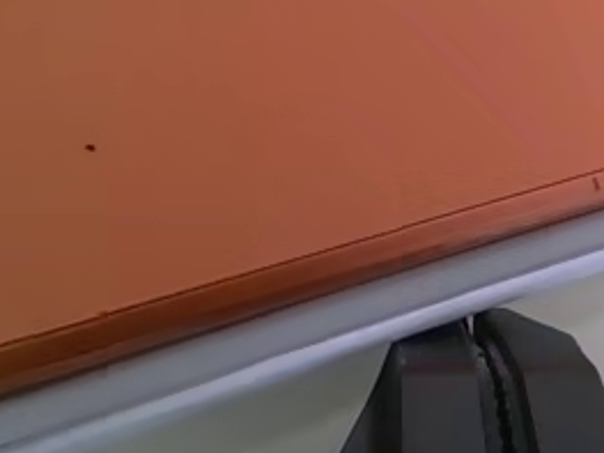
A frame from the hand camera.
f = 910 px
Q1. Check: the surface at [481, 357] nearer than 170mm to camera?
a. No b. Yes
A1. b.

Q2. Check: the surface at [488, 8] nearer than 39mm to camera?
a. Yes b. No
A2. b.

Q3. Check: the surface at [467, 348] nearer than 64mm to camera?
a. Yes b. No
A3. b.

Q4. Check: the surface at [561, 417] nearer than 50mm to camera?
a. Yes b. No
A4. b.

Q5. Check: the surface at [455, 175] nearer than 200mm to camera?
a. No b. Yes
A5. b.

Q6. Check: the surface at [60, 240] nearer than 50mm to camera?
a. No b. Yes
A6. a.

